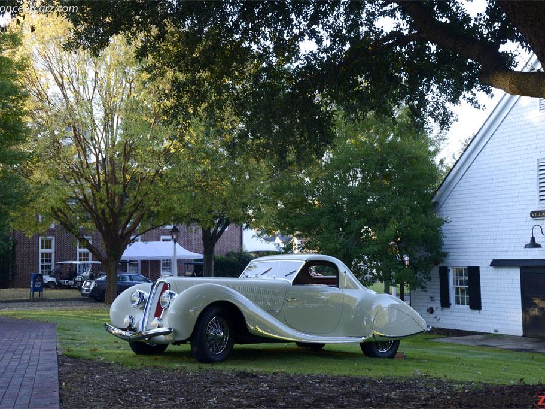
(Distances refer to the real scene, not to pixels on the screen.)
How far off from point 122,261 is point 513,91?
43736 millimetres

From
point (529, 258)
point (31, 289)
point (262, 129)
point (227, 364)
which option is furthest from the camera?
point (31, 289)

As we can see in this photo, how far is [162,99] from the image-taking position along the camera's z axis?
11.6 meters

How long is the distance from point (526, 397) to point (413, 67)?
6.72 meters

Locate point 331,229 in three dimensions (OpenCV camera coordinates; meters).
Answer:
(1.94, 0.83, 20.79)

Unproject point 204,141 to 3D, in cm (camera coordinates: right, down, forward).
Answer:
(-250, -232, 2312)

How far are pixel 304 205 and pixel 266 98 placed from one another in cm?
1083

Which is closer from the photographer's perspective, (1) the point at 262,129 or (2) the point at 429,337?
(1) the point at 262,129

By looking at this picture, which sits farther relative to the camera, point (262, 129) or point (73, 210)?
point (73, 210)

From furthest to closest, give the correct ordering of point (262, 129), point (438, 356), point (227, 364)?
point (438, 356) > point (262, 129) > point (227, 364)

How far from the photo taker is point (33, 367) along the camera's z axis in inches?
334

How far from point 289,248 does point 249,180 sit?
3563mm

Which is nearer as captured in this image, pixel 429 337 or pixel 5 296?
pixel 429 337

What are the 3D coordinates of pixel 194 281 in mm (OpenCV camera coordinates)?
(-1254, 1245, 10184)

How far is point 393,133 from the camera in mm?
21529

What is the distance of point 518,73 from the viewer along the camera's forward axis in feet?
24.8

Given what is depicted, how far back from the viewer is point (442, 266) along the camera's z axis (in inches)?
887

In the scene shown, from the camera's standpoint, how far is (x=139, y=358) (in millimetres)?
9865

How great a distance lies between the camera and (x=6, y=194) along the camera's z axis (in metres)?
16.5

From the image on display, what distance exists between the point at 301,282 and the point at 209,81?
12.9ft

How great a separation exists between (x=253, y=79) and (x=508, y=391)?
23.0 feet

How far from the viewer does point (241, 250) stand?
50279 millimetres

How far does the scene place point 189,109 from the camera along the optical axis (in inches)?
463
